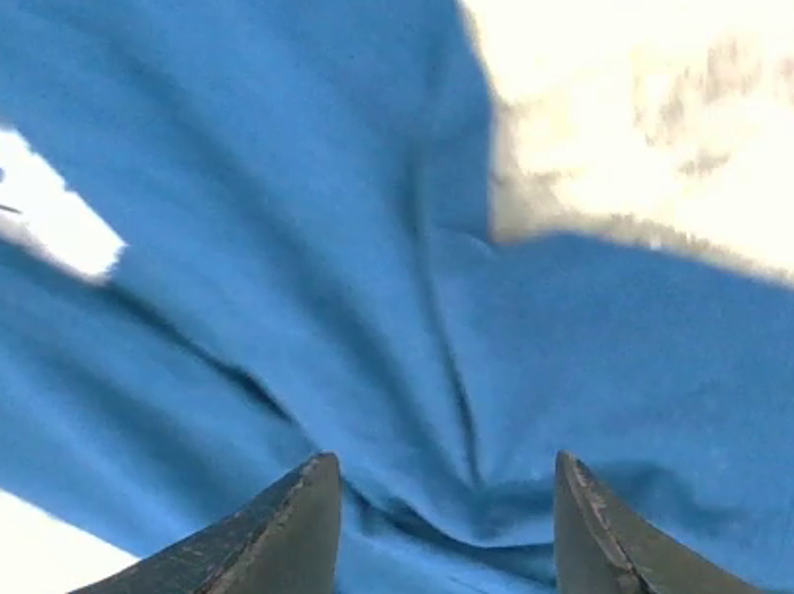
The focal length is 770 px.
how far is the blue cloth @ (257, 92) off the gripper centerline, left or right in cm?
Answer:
5 cm to the left
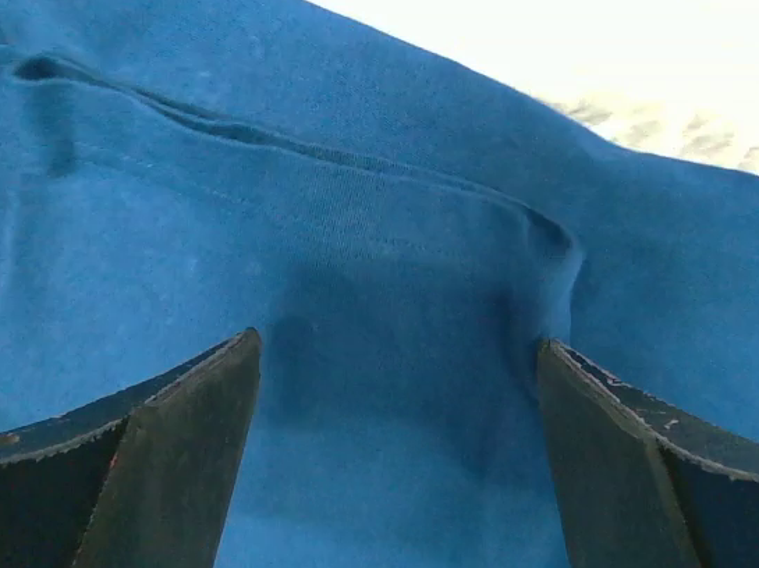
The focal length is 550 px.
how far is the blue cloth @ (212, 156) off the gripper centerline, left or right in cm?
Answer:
5 cm to the left
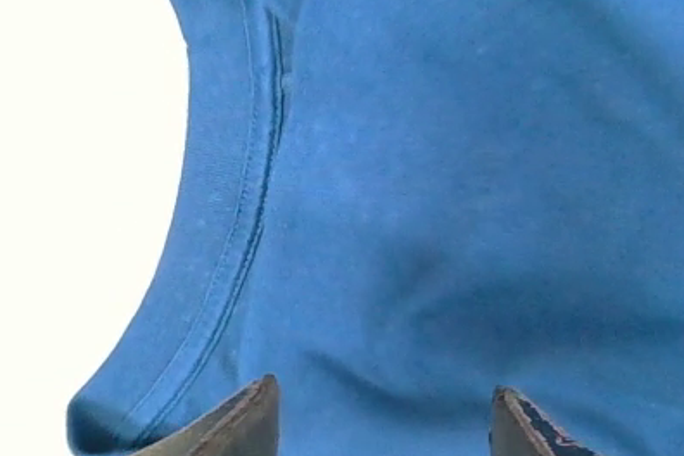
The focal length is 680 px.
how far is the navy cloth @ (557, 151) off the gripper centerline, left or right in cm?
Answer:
5 cm to the right
